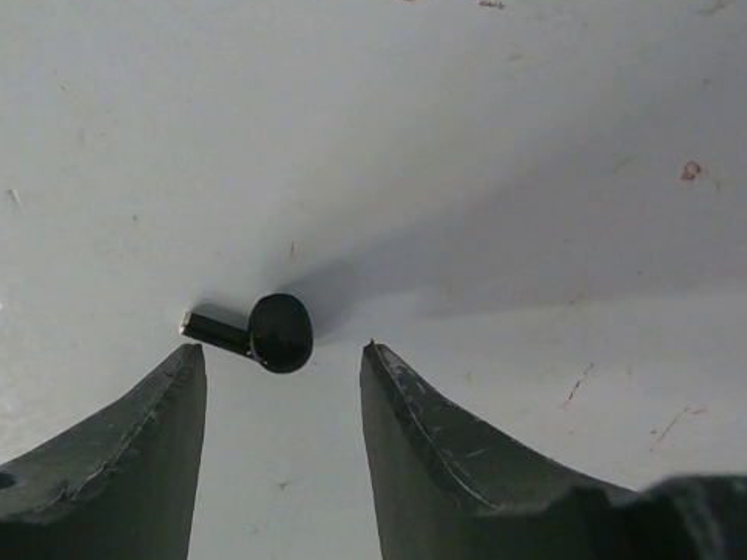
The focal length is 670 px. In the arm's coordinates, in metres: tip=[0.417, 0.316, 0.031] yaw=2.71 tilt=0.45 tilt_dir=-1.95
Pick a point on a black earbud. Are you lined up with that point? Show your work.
Black earbud: at (277, 341)
Spot straight below the gripper: (283, 348)
Offset right in the picture ~ -0.002 m
Offset up in the picture ~ 0.001 m
Picture right, in the arm's axes = (cos(yaw), sin(yaw)) = (cos(2.71), sin(2.71)) = (-0.908, 0.418)
Picture up, in the arm's axes = (-sin(yaw), cos(yaw)) = (-0.418, -0.908)
Move = offset right * picture right + offset up * picture up = -0.002 * (-0.908, 0.418) + 0.001 * (-0.418, -0.908) = (0.001, -0.002) m
Goal = tip + move = (0.417, 0.316) + (0.001, -0.002) = (0.418, 0.314) m
Distance to move = sqrt(0.001**2 + (-0.002)**2) = 0.002 m
Lined up (within 0.02 m)? 0.002 < 0.02, so yes
